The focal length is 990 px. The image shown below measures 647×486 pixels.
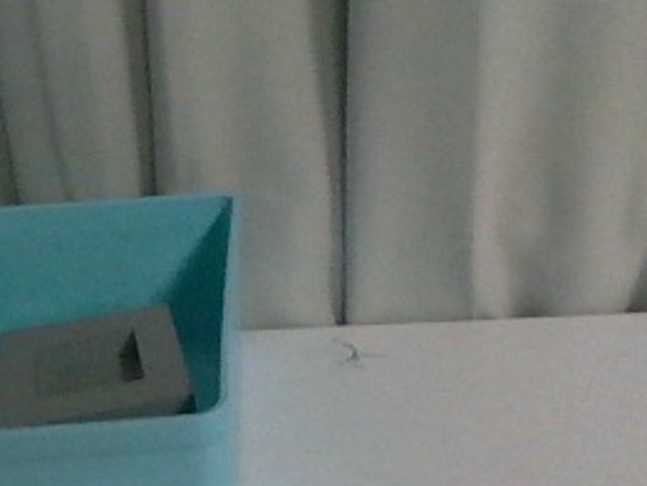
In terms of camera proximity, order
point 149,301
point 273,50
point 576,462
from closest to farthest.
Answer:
point 576,462
point 273,50
point 149,301

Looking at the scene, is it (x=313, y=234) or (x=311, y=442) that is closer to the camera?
(x=311, y=442)

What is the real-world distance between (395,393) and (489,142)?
15.9cm

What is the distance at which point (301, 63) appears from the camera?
1.882 ft

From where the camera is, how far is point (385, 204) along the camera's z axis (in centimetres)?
60.8

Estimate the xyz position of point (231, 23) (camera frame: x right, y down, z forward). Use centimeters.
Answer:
(-5.0, -11.9, 55.7)

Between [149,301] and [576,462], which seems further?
[149,301]

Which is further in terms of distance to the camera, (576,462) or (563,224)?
(563,224)

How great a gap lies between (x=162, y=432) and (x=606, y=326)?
0.353m

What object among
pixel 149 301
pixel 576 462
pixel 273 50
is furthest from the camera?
pixel 149 301

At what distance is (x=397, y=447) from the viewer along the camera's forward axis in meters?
0.539

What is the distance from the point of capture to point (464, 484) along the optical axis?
1.672 ft

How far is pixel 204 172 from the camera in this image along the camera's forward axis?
599mm

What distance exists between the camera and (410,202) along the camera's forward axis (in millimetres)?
608

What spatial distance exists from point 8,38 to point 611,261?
392 mm

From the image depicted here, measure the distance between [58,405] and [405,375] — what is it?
9.11 inches

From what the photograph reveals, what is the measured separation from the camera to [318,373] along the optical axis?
60.8 cm

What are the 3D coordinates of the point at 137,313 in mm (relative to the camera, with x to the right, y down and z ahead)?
(-96, 37, 514)

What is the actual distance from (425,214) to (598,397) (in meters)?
0.152

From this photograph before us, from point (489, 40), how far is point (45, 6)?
241 millimetres

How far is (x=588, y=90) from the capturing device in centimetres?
58.7

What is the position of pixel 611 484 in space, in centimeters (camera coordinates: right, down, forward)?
(15.1, 12.7, 50.5)

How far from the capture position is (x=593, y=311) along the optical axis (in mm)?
662
